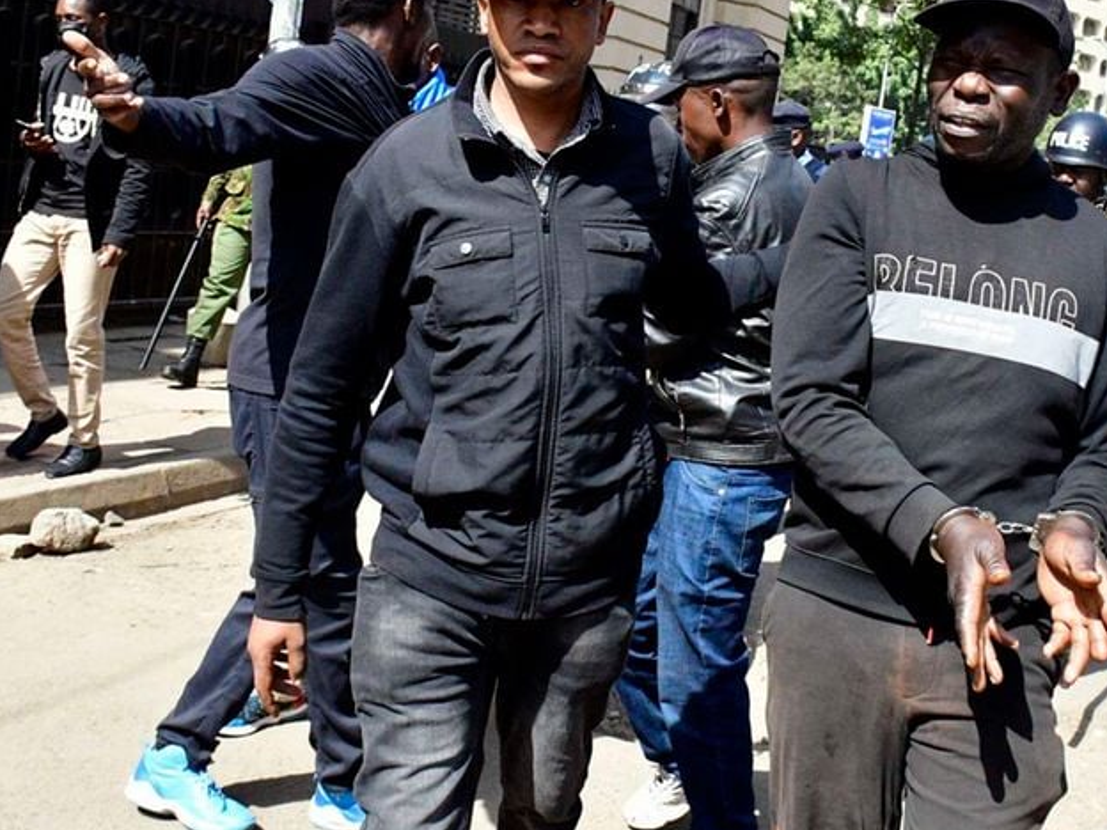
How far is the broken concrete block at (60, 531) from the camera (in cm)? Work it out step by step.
Opposite edges: (28, 530), (101, 530)
Physical size ~ 27.7 cm
Size in pixels = 101 - 28 = 73 px
Focal length ~ 1670 px
Distance = focal length * physical size / size in pixels = 1670 * 27.7 / 73 = 633.7 cm
